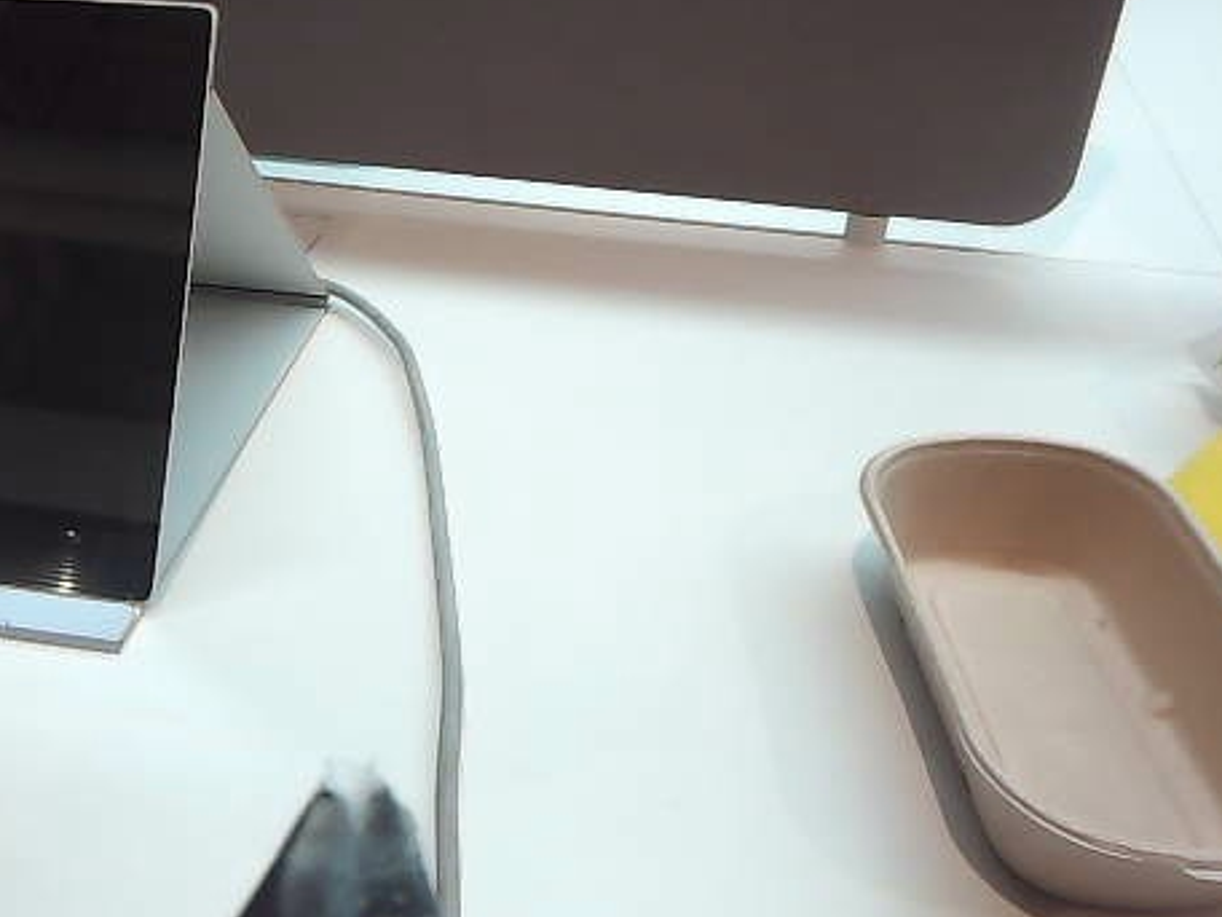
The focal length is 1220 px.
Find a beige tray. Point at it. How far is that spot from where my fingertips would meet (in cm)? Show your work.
Where the fingertips would meet: at (346, 814), depth: about 9.6 cm
Beige tray: at (1116, 685), depth: about 42.3 cm
Forward = object depth - fingertip depth = 42.3 - 9.6 = 32.7 cm
Right of the fingertips: about 23.6 cm
Down from the fingertips: about 8.2 cm
Straight-line distance = sqrt(forward^2 + right^2 + down^2) = sqrt(32.7^2 + 23.6^2 + 8.2^2) = 41.2 cm
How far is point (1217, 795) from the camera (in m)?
0.375
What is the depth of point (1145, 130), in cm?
85.6
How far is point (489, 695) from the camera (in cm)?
42.4
